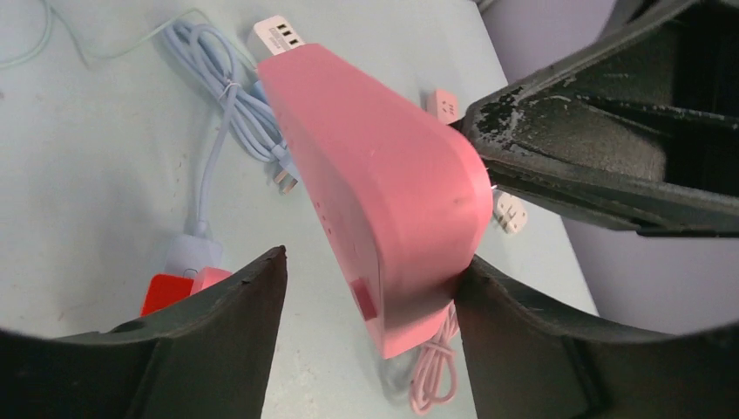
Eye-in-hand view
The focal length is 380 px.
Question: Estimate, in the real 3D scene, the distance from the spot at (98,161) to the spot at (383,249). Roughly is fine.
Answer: Approx. 346 mm.

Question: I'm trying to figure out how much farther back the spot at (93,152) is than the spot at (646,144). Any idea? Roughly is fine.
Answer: Approx. 223 mm.

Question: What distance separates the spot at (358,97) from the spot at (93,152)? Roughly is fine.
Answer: Approx. 320 mm.

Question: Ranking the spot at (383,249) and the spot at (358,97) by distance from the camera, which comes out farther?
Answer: The spot at (358,97).

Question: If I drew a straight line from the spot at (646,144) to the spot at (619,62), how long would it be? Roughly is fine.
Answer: Approx. 24 mm.

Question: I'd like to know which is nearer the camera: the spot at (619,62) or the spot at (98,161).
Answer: The spot at (619,62).

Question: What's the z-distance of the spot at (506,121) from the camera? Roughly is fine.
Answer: Approx. 99 mm.

